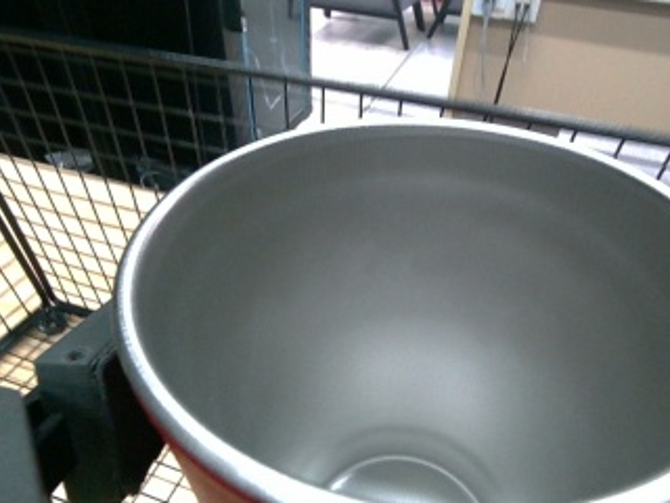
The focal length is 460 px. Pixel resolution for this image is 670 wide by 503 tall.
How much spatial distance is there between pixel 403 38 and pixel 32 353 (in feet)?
10.348

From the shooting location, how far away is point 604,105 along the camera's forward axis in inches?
48.85

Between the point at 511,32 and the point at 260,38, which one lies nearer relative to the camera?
the point at 511,32

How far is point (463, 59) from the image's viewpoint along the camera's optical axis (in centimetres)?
128.5

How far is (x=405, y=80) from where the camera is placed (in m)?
2.465

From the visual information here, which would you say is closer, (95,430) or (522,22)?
(95,430)

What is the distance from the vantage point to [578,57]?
1.186 metres

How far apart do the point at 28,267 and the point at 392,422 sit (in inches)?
9.12

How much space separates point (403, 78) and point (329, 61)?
0.465m

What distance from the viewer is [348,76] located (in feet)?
8.136

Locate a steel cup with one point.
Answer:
(449, 315)

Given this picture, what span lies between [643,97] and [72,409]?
1505 millimetres

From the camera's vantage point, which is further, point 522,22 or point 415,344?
point 522,22

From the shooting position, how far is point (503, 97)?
1.319 metres

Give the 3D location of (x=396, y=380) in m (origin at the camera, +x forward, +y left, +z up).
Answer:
(0.138, -0.019, -0.039)

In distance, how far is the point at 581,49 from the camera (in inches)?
46.21

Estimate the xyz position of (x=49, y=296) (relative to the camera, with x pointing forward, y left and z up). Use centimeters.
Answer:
(28.4, 17.0, -2.7)

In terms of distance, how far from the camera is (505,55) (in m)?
1.235
